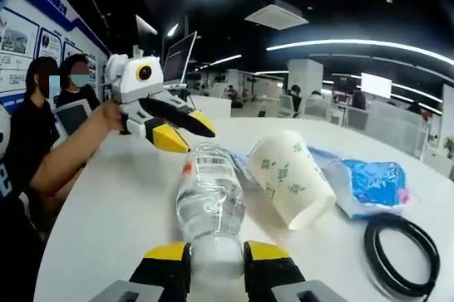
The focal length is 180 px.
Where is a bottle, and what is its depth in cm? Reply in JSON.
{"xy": [209, 207], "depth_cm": 12.9}
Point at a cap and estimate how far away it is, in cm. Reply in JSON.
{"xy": [217, 259], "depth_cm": 9.4}
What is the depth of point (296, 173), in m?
0.140
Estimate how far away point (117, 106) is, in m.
0.258
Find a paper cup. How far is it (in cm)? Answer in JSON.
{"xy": [283, 166], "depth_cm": 15.0}
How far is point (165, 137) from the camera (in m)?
0.214
